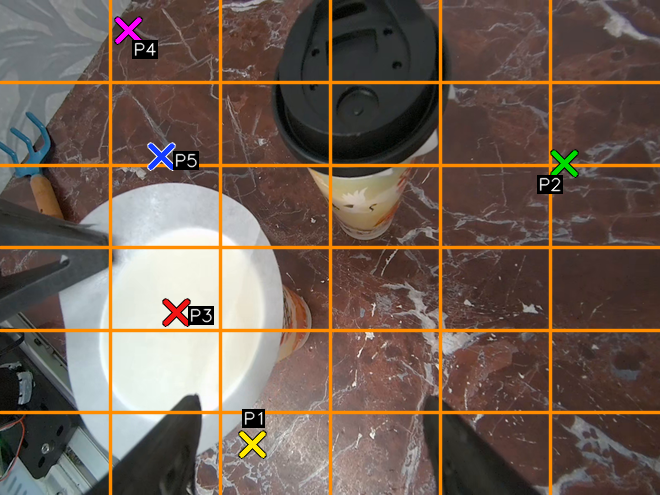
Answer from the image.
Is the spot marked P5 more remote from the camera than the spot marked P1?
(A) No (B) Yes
B
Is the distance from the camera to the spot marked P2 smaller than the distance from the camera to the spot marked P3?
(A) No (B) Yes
A
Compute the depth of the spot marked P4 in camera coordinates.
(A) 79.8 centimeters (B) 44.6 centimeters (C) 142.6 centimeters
B
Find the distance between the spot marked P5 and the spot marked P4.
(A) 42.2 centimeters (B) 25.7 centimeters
B
